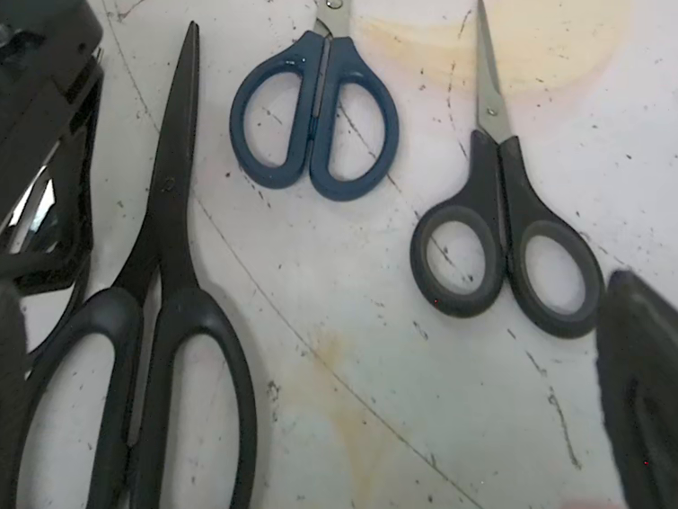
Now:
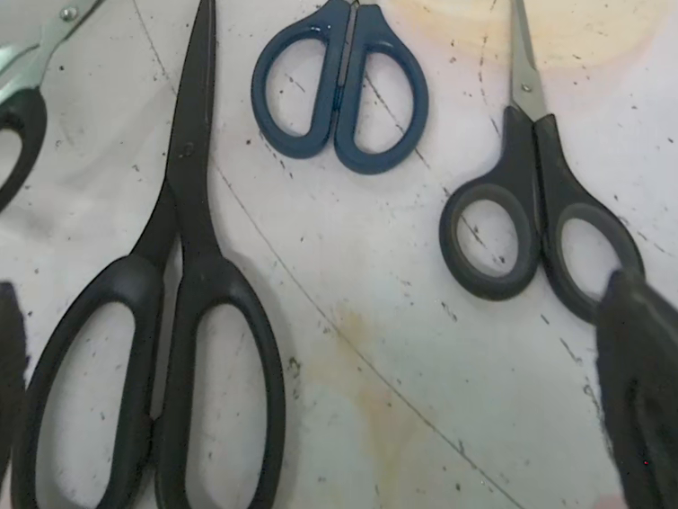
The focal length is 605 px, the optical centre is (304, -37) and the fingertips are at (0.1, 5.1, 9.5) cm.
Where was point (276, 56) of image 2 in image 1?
[253, 90]
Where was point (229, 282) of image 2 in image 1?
[205, 313]
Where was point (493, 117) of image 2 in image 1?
[461, 141]
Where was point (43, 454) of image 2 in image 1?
[24, 484]
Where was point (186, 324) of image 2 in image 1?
[164, 354]
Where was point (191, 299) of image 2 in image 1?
[169, 329]
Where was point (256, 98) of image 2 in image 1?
[235, 131]
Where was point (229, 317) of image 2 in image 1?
[206, 347]
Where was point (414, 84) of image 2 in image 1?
[385, 112]
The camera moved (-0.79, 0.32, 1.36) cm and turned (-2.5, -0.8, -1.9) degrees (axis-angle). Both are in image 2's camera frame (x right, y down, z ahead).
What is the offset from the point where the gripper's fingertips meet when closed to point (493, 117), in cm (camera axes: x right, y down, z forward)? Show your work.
Match in image 1: (461, 141)
Lens distortion: small
Without the rotation = (461, 141) rotated by (2.5, 0.8, 1.9) degrees = (463, 118)
Shift in x = 463 − 493 = -30 px
Pixels from centre = 463 − 304 = 159 px
Depth = (focal length × move right − pixels from centre × move ahead) ÷ shift = (605 × (-0.79) − 159 × 1.36) ÷ (-30) = (-477.95 − 216.24) ÷ (-30) = -694.19 ÷ (-30) = 23.1 cm
Right of the camera ≈ 7.2 cm
Down from the camera ≈ 5.5 cm
From the fingertips = (right, down, depth) − fingertips = (7.2, 5.5, 23.1) − (0.1, 5.1, 9.5) = (7.1, 0.4, 13.6) cm
If I closed now, would that point be between the fingertips? no
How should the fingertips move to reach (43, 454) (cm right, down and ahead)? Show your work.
Match in image 1: (24, 484)
Lens distortion: small, but non-square pixels can throw off triangulation
Depth by eye ≈ 16.5 cm
Right of the camera ≈ -7.1 cm
Down from the camera ≈ 12.5 cm
From the fingertips = (right, down, depth) − fingertips = (-7.1, 12.5, 16.5) − (0.1, 5.1, 9.5) = (-7.2, 7.4, 7.0) cm
If I closed now, would that point be between the fingertips? no
